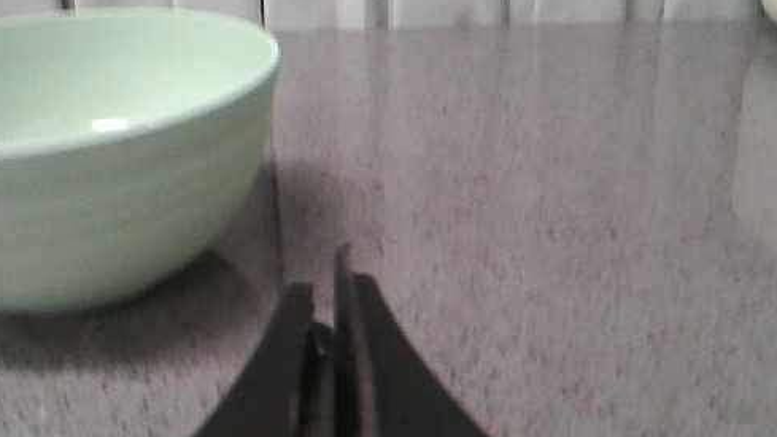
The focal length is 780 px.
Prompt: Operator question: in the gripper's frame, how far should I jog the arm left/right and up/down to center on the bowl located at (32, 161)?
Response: Move the gripper 3.8 inches to the left and 1.1 inches down.

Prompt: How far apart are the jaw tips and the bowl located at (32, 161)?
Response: I'd put it at 6.6 inches.

